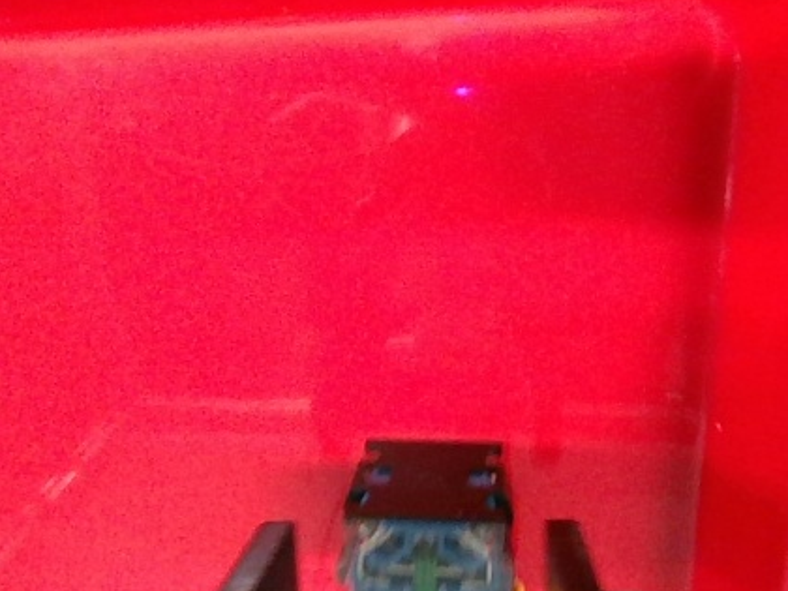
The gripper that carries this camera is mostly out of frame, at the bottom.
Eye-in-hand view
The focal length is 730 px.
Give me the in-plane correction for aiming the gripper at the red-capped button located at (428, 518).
right 0.1 inches and up 0.9 inches
